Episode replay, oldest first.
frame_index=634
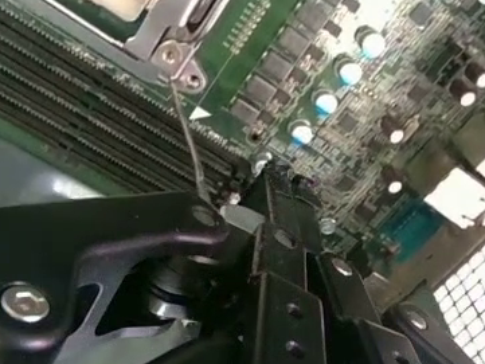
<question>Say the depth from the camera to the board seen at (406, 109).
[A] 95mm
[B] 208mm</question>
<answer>B</answer>
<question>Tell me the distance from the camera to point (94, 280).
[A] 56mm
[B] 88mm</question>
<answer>B</answer>
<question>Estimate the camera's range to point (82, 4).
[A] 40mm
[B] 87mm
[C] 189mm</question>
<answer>C</answer>
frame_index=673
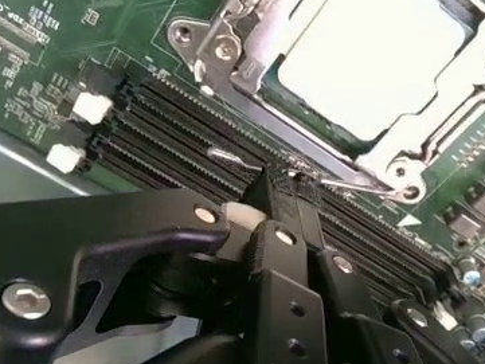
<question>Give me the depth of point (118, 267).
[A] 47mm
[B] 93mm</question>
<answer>B</answer>
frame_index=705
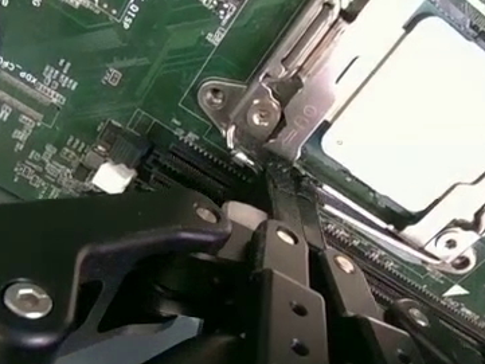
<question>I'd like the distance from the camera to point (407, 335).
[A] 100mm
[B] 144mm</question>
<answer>A</answer>
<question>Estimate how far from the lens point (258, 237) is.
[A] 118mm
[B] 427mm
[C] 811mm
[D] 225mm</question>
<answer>A</answer>
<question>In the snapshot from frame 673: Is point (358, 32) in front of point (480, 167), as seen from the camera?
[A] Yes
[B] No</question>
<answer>A</answer>
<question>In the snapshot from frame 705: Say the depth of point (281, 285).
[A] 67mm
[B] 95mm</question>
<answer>B</answer>
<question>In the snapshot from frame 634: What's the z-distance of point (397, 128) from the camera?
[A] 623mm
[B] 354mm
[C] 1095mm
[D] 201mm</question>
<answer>D</answer>
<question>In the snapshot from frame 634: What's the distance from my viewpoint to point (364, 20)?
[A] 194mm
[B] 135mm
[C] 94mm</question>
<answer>A</answer>
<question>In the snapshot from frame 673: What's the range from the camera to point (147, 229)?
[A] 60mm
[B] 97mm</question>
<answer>B</answer>
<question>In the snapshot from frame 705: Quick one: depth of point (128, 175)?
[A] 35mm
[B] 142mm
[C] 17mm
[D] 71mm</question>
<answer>B</answer>
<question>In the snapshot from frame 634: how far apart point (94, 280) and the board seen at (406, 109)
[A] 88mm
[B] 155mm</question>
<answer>B</answer>
